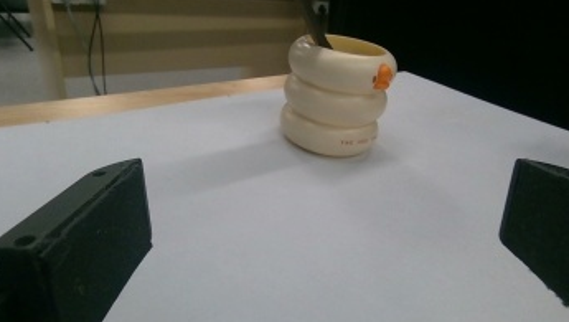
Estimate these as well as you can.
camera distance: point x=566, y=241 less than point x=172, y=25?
Yes
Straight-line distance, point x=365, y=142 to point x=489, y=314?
7.2 inches
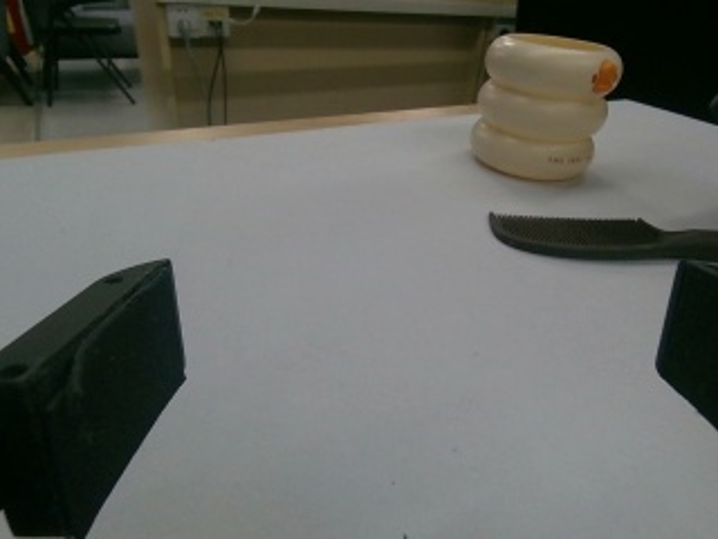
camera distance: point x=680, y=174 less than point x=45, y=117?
Yes
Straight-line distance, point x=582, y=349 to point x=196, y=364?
6.6 inches
